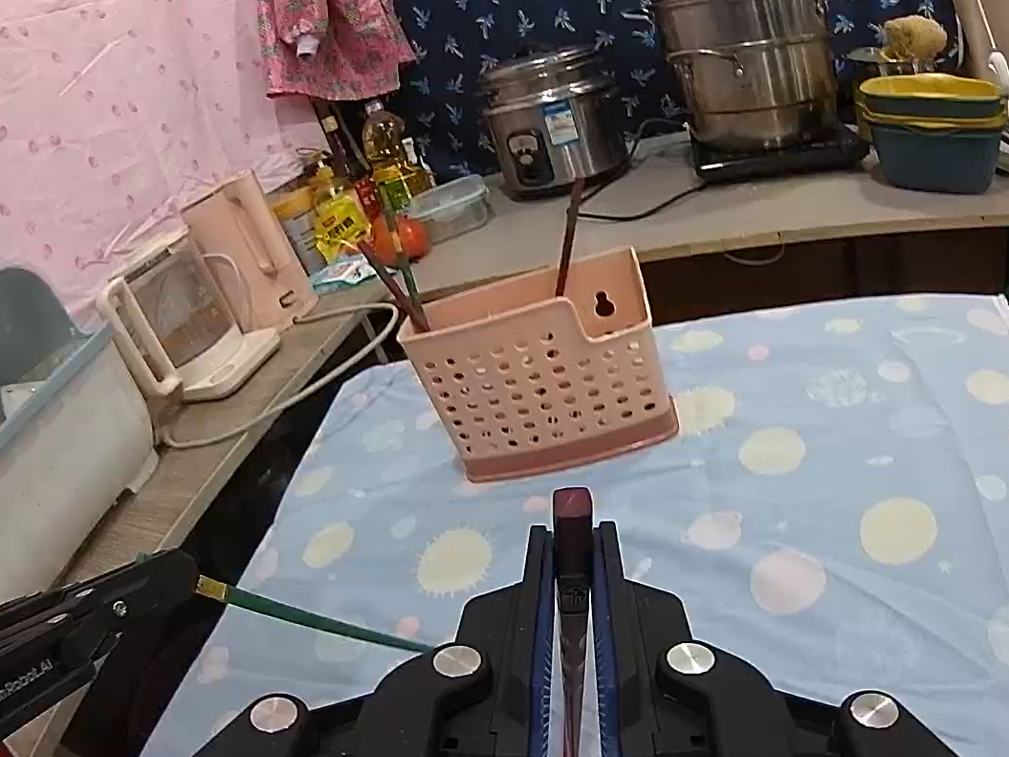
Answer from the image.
The image puts the tablecloth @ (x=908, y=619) at a depth of 11.2 in.
The image puts the holder at a depth of 17.5 in.
Edge to edge, the holder spans 7.1 in.
